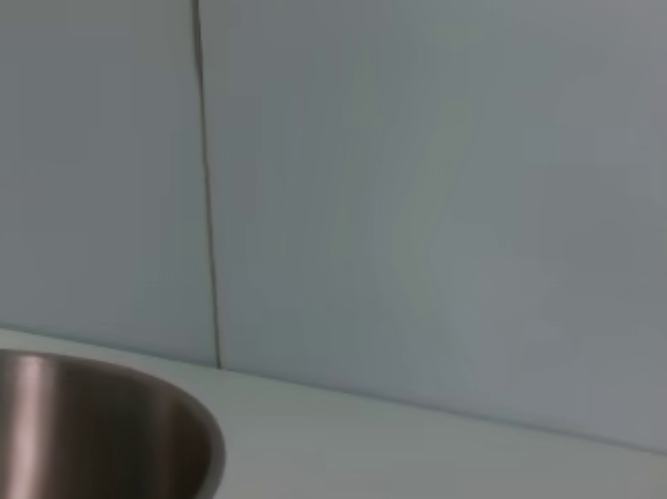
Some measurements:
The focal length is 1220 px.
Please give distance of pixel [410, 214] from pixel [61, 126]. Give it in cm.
23.3 cm.

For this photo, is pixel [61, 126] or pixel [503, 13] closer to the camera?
Pixel [503, 13].

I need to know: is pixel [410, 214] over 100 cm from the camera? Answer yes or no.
No.

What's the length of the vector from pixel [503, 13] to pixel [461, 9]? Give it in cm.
2.0 cm.

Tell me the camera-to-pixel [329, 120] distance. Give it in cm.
57.0 cm.

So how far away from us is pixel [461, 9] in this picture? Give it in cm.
51.4 cm.

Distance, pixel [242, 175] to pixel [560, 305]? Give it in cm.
18.0 cm.

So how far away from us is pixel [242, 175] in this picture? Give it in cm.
61.1 cm.

